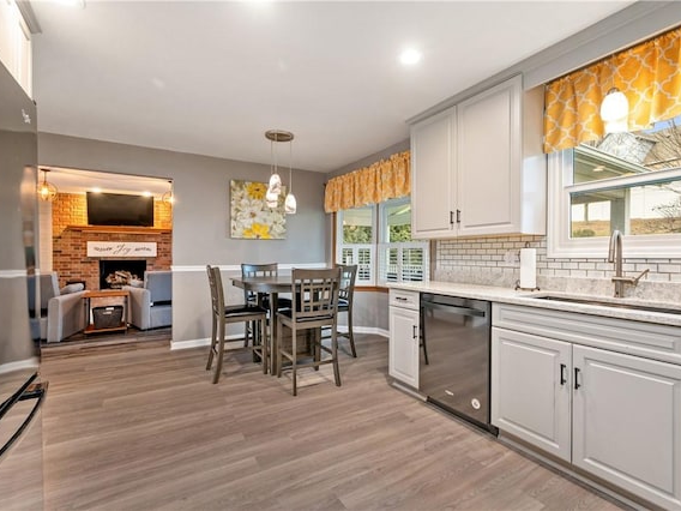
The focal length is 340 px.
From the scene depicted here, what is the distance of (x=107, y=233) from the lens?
7.21m

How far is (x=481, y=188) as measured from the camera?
2542 mm

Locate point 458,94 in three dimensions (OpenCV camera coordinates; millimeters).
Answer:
(935, -1275, 2685)

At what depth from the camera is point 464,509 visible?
5.00 feet

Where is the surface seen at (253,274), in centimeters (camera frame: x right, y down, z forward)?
(-108, 23, 430)

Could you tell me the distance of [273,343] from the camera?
3.24 meters

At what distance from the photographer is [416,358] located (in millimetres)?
2617

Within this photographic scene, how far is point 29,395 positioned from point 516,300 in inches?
85.6

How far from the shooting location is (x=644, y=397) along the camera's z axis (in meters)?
1.43

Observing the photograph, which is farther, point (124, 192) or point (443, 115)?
point (124, 192)

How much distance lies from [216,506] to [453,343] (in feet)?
5.34

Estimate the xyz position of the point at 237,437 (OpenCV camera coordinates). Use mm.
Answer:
(-634, 1125, 2136)

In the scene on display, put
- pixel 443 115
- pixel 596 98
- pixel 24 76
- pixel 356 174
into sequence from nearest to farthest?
pixel 24 76 < pixel 596 98 < pixel 443 115 < pixel 356 174

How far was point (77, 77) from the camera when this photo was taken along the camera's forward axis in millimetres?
2532

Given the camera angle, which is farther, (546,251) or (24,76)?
(546,251)

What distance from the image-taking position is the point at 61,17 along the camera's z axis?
1.91 metres

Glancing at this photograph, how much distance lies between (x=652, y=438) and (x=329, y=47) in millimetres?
2578

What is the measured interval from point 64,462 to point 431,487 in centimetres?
195

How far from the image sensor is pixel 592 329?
1.60 meters

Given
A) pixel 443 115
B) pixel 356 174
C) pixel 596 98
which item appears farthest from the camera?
pixel 356 174

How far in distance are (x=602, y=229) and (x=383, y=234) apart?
9.01ft

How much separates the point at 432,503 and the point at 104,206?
7879mm
